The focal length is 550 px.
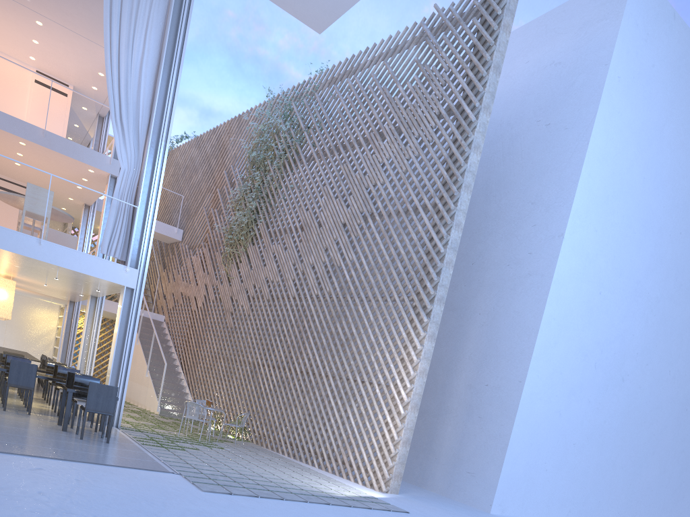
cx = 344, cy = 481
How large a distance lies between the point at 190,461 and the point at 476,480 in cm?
265

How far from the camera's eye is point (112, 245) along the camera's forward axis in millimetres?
4769

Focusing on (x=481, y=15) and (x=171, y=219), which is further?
(x=171, y=219)

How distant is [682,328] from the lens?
604cm

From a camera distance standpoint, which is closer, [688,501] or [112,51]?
[112,51]

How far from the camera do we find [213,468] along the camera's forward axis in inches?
156

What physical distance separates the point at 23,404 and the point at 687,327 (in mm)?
6863

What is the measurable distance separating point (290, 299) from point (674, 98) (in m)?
4.05

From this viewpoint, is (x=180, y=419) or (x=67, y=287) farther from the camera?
(x=180, y=419)

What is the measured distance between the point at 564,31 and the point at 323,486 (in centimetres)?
465

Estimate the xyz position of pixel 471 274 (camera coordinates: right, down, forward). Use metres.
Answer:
(1.27, -2.08, 5.59)

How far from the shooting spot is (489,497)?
16.7ft

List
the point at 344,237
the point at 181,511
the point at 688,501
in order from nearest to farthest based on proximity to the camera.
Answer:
the point at 181,511
the point at 344,237
the point at 688,501

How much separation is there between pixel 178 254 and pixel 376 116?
14.7 feet

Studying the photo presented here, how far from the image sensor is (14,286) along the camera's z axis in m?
6.05

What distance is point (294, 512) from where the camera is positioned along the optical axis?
316 centimetres

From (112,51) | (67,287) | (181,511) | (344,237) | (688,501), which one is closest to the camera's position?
(181,511)

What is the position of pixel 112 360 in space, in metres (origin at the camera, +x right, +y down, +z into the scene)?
(-2.05, -1.07, 4.89)

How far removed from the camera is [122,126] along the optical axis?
15.2ft

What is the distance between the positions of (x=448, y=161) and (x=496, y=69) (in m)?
0.77

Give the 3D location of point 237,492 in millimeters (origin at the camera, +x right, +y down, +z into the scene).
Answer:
(-643, 67, 3315)

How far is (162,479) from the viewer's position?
10.6 feet

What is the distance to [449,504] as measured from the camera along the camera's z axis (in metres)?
5.02
